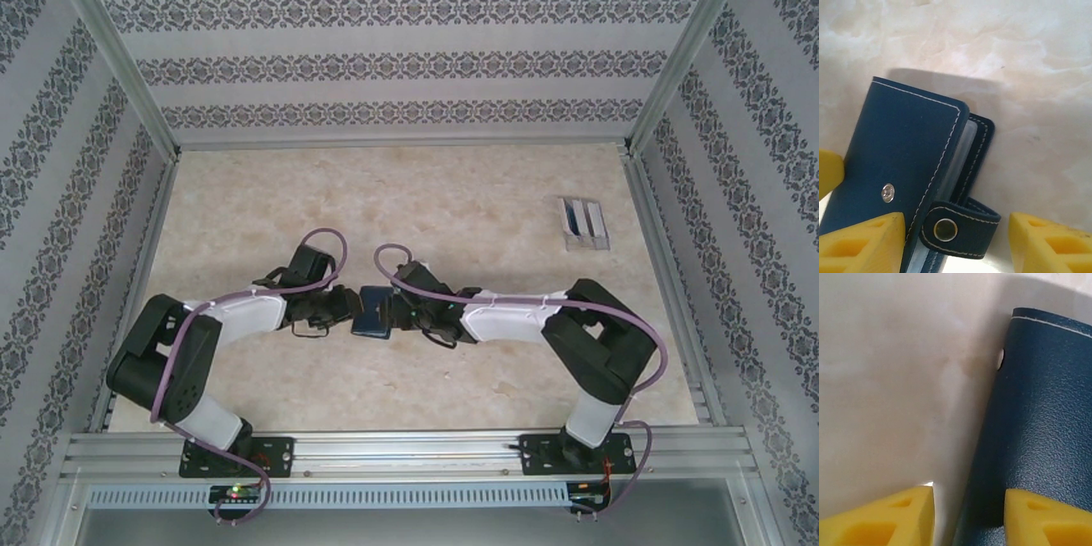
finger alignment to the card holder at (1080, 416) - 1.3 in right / 0.8 in up
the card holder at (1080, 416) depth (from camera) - 3.9 in
